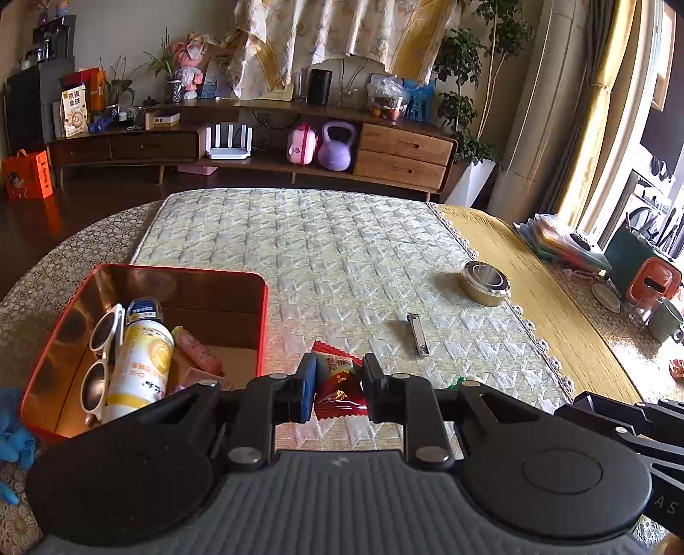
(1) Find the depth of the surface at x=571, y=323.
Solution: I'd estimate 41.3 cm.
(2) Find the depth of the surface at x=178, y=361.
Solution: I'd estimate 25.8 cm.
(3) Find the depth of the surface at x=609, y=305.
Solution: I'd estimate 47.6 cm.
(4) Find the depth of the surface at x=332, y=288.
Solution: I'd estimate 38.6 cm.
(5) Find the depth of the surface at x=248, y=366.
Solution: I'd estimate 27.6 cm.
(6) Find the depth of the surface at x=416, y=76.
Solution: I'd estimate 145.0 cm.
